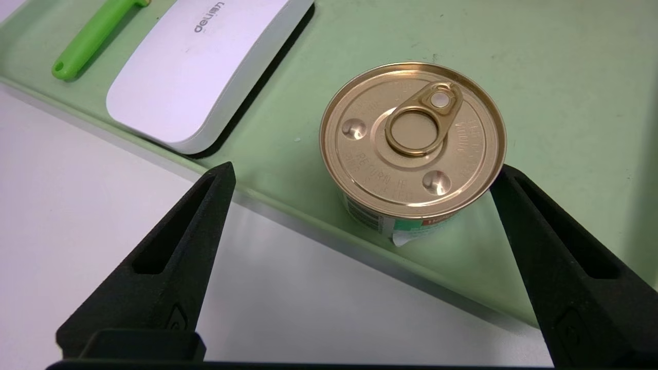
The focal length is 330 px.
**Question:** From this photo, how wide is the tin @ column 412, row 141 in meters?
**Answer:** roughly 0.062 m

**Question:** Need depth of the case @ column 200, row 67 from the camera. (in meters)
**Answer:** roughly 0.154 m

**Question:** need distance the tray @ column 565, row 77 to the tin @ column 412, row 141
(in meters)
**Answer:** roughly 0.111 m

**Question:** Who's closer to the camera, the tin @ column 412, row 141 or the tray @ column 565, row 77?
**Answer:** the tin

